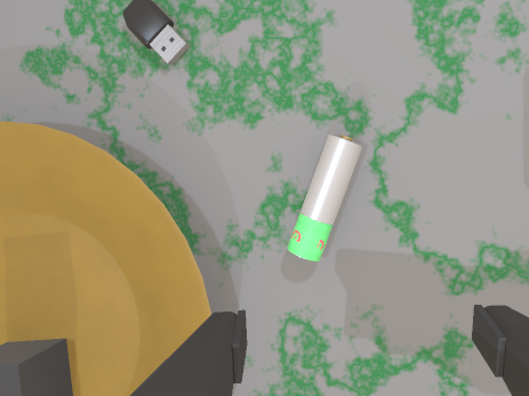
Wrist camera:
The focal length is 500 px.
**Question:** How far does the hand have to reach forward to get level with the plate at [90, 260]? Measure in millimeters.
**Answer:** 97 millimeters

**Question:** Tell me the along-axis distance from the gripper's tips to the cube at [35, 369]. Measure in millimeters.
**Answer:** 69 millimeters

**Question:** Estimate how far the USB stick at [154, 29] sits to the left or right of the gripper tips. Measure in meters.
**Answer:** 0.075 meters left

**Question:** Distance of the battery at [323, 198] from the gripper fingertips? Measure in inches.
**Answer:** 3.0 inches

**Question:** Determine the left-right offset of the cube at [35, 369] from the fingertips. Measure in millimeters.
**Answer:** 123 millimeters left

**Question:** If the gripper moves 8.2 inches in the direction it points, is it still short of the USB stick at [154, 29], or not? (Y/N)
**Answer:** N

